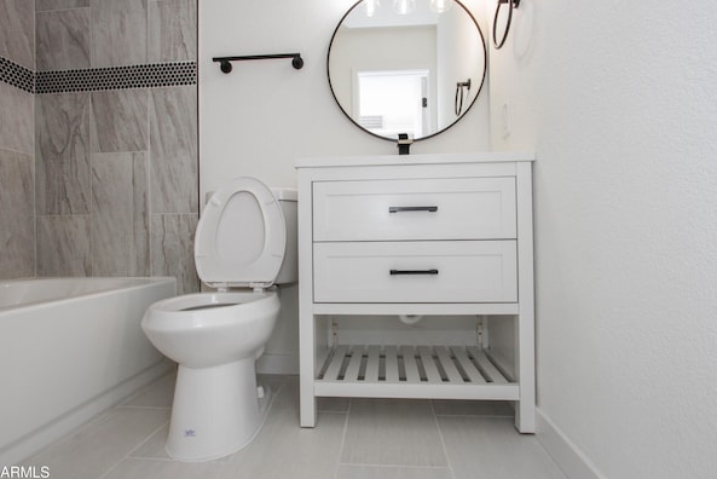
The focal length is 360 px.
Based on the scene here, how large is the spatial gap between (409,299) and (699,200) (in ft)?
2.56

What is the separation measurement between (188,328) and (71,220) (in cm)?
140

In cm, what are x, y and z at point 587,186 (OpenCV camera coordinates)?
(56, -13, 91)

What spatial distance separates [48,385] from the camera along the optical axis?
1.13m

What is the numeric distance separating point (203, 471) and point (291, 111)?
59.2 inches

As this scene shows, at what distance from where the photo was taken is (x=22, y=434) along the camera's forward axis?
104cm

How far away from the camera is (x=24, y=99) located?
184cm

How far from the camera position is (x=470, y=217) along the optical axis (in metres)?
1.22

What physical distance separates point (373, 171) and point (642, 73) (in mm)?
727

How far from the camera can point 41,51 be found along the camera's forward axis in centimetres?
189

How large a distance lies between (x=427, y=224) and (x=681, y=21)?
751mm

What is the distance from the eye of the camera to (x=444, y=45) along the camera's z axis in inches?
67.5

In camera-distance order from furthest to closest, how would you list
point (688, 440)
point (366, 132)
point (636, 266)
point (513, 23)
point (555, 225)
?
point (366, 132), point (513, 23), point (555, 225), point (636, 266), point (688, 440)

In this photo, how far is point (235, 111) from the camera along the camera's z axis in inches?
71.3

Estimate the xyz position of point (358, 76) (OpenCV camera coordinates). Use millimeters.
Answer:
(-2, -785, 1747)

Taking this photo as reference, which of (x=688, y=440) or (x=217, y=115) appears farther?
(x=217, y=115)

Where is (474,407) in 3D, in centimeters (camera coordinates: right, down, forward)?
(45, 65, 143)

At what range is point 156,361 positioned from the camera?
1.69 metres

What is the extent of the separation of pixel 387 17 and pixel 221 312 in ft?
5.01

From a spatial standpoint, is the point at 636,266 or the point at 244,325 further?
the point at 244,325

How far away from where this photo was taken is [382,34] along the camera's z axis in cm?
172

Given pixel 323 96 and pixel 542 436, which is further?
pixel 323 96

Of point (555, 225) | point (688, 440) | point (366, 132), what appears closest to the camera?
point (688, 440)
